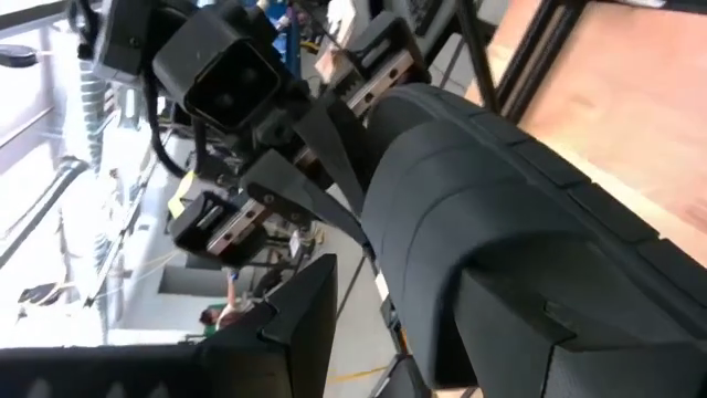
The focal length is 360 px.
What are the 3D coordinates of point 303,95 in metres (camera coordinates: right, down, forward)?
(-0.031, -0.062, 0.209)

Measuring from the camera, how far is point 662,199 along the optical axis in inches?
15.34

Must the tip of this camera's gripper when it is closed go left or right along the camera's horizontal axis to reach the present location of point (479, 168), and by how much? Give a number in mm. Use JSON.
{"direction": "right", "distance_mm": 30}

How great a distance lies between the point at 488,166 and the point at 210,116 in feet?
0.47

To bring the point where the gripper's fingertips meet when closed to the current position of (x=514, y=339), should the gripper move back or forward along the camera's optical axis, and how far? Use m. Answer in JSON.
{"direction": "back", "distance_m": 0.041}

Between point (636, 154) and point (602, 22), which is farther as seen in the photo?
point (602, 22)

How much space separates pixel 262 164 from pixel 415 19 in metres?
0.73

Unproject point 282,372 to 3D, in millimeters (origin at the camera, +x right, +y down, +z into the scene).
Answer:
(-12, 27, 56)

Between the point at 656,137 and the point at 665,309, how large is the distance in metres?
0.42

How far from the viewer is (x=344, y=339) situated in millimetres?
3267

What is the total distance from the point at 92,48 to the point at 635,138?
1.758ft

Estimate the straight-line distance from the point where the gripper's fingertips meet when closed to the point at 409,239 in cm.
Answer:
1.6

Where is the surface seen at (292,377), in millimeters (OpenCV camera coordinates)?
(-11, 30, 61)

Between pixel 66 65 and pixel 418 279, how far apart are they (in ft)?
14.58

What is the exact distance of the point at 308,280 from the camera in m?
0.09

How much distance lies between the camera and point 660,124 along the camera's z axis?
0.40 m

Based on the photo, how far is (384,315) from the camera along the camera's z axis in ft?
2.91

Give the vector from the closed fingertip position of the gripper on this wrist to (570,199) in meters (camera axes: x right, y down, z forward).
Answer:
(0.056, -0.020, 0.001)

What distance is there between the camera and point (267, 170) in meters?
0.19

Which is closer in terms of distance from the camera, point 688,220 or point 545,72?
point 688,220

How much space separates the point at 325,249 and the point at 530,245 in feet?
13.70

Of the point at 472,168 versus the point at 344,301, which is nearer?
the point at 472,168

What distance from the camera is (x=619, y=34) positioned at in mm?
464

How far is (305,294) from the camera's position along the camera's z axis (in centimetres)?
7.6

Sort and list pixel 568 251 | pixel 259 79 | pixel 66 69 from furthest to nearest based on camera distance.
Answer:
pixel 66 69 → pixel 259 79 → pixel 568 251

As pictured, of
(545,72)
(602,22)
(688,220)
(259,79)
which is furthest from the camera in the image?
(545,72)

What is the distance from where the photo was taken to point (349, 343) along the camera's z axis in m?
3.16
